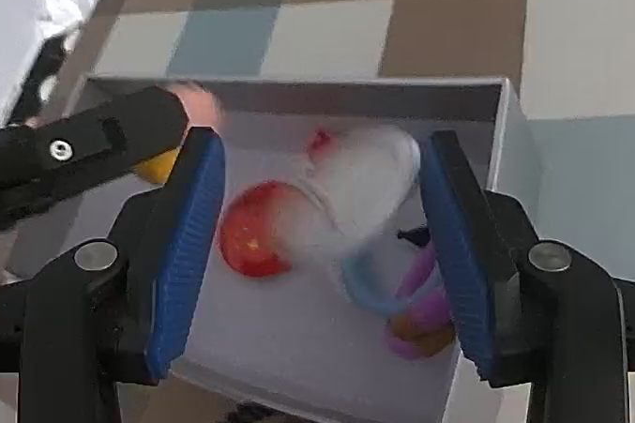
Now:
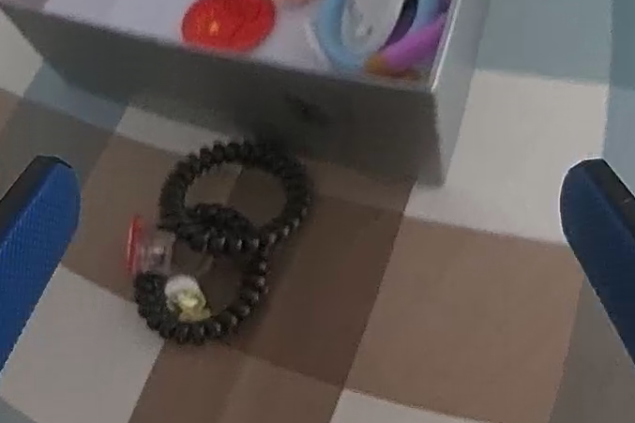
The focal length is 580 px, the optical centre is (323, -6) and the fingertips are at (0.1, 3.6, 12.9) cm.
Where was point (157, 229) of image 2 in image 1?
out of view
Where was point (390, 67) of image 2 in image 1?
[416, 327]
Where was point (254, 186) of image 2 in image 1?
out of view
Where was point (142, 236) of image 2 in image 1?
out of view
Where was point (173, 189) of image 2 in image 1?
out of view
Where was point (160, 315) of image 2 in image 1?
out of view
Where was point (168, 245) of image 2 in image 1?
out of view
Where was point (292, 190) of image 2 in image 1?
out of view
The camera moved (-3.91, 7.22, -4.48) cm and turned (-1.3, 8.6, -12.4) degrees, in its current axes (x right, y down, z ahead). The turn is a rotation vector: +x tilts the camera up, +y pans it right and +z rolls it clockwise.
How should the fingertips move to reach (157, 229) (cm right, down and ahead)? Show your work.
Match in image 1: out of view, so can't triangulate
Depth ≈ 17.9 cm
Right of the camera ≈ -5.6 cm
Down from the camera ≈ 7.9 cm
From the fingertips = (right, down, depth) - fingertips = (-5.6, 7.9, 17.9) - (0.1, 3.6, 12.9) = (-5.7, 4.3, 5.0) cm
Would closing now pinch that exact spot? no
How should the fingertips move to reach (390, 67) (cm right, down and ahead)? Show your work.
Match in image 1: (416, 327)
Lens distortion: too large to triangulate
Depth ≈ 18.1 cm
Right of the camera = (x - centre x) × depth / focal length = (390 - 323) × 18.1 / 580 = 2.1 cm
Down from the camera = (y - centre y) × depth / focal length = (67 - (-6)) × 18.1 / 580 = 2.3 cm
From the fingertips = (right, down, depth) - fingertips = (2.1, 2.3, 18.1) - (0.1, 3.6, 12.9) = (2.0, -1.3, 5.2) cm
Would closing now pinch that exact spot? no
